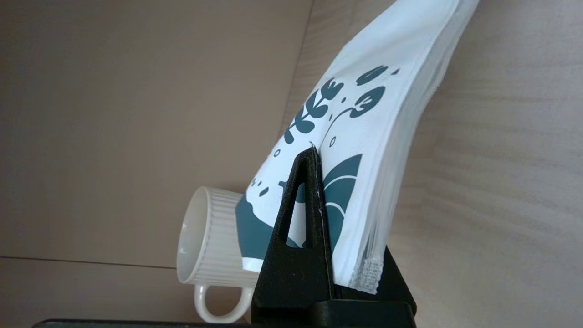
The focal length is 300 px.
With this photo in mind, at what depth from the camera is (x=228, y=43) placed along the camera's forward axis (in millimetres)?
367

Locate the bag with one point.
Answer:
(365, 114)

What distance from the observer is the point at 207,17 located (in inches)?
13.92

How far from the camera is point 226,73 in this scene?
1.207 feet

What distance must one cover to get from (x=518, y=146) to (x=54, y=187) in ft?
1.259

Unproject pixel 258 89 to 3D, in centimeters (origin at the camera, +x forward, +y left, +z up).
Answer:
(38.8, 4.2, 10.0)

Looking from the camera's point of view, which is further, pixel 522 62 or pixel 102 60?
pixel 102 60

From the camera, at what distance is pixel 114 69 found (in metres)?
0.312

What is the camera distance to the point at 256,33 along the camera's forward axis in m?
0.383

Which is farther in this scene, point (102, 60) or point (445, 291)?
point (102, 60)

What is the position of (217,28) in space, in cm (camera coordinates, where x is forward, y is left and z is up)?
(36.0, 8.9, 16.6)

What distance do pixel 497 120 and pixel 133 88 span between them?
0.331 m

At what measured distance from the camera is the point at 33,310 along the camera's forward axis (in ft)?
0.974

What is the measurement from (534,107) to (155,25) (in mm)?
348

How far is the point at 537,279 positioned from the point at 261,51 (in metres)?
0.355

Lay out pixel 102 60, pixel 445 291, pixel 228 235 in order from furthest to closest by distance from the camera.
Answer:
pixel 102 60
pixel 228 235
pixel 445 291

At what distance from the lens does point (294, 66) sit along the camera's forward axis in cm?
40.8

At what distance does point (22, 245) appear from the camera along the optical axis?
288mm
